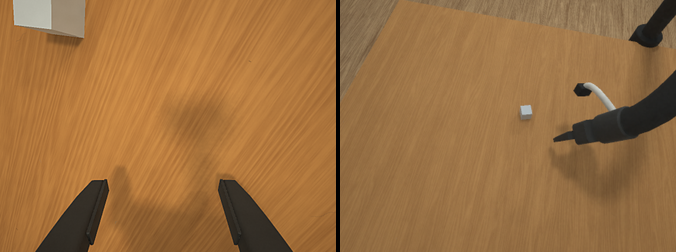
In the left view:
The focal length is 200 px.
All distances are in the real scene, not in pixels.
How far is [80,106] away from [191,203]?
0.11 metres

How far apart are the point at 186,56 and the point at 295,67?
0.06 metres

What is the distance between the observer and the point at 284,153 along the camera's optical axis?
0.12 m

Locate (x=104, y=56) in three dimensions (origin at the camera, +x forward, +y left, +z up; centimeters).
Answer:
(13.2, 4.3, 4.7)

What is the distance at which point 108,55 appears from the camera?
13.2cm

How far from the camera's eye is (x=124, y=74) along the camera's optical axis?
0.13m

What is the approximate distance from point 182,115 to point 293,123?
62 millimetres

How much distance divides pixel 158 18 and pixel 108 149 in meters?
0.10

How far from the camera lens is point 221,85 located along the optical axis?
4.60 inches

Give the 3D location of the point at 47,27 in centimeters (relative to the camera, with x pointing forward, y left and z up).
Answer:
(10.8, 6.8, 5.5)

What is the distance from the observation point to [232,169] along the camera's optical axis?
0.13 meters

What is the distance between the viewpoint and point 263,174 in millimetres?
123

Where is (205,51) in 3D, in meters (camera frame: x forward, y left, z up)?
(0.115, -0.022, 0.043)

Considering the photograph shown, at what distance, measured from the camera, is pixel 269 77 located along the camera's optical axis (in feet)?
0.36

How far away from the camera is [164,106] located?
129mm

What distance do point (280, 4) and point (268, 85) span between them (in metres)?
0.04

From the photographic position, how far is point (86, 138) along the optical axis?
153 millimetres
